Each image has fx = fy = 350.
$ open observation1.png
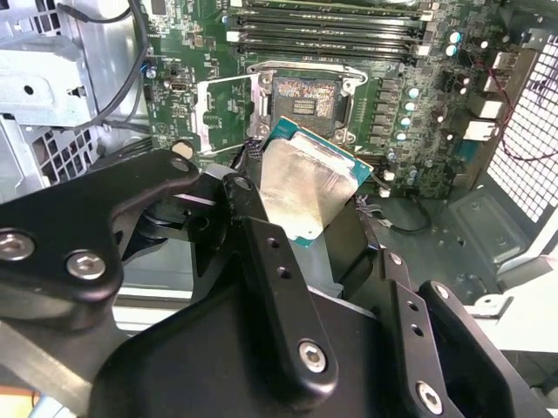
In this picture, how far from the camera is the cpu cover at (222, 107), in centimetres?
31.3 cm

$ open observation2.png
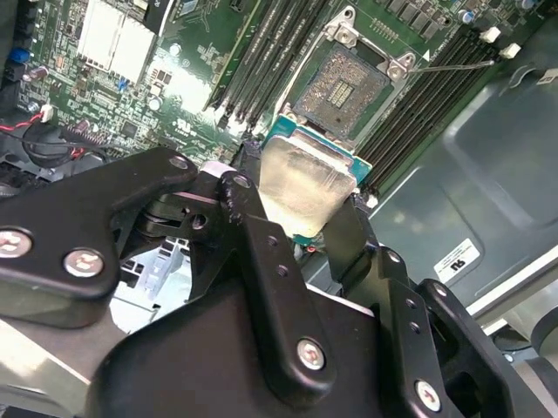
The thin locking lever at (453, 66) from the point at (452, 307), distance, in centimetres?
21.1 cm

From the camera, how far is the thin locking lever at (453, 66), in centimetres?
25.0 cm

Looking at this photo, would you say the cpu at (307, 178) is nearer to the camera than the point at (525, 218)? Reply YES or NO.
YES

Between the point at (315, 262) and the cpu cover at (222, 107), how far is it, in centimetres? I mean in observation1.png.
16.1 cm

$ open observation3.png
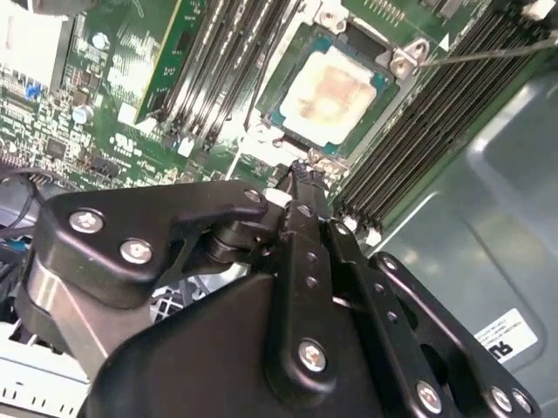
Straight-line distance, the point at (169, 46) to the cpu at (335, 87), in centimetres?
8.7 cm

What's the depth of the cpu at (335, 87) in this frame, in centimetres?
18.7 cm

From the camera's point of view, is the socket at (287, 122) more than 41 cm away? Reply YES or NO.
NO

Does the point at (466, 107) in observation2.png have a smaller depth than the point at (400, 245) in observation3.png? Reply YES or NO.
NO

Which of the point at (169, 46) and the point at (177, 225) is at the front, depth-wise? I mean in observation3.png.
the point at (177, 225)

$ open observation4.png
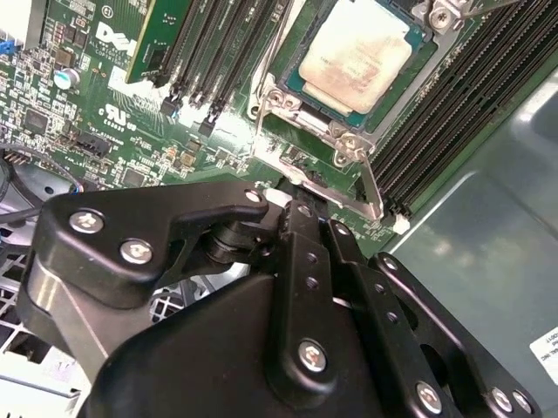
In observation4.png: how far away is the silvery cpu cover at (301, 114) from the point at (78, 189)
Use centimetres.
13.0 cm

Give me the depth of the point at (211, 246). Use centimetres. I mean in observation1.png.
11.1 cm

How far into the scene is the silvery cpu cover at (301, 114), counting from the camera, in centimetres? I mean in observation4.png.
18.0 cm

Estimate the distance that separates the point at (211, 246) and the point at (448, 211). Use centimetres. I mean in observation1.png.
27.1 cm

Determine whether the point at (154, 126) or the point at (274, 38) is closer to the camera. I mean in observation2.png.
the point at (274, 38)

